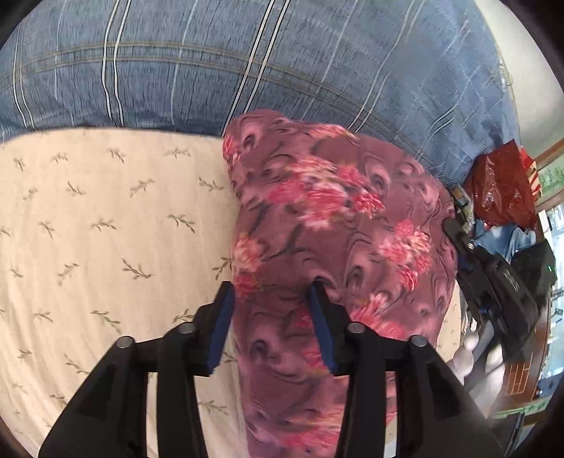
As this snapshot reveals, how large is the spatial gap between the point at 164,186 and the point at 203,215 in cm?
4.8

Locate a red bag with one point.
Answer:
[501,186]

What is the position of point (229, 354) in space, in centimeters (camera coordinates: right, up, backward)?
(-3.7, -9.6, -14.9)

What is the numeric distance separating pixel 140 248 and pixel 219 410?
147 mm

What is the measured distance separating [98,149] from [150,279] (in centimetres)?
15.5

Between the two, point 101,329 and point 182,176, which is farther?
point 182,176

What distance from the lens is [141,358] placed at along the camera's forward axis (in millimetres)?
62

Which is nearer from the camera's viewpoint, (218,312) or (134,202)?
(218,312)

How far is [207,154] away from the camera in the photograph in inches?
8.37

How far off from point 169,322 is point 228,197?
124 mm

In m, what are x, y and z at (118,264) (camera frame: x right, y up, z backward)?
(-0.124, -0.025, -0.137)

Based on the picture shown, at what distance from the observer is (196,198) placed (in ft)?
0.619

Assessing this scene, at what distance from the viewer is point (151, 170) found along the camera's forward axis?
18.0 cm

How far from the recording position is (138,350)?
0.213ft

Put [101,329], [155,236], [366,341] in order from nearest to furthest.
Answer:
[366,341], [101,329], [155,236]

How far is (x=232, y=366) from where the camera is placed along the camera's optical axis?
14.6 centimetres

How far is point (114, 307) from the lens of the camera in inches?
4.86

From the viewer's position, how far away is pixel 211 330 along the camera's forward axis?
0.078 meters
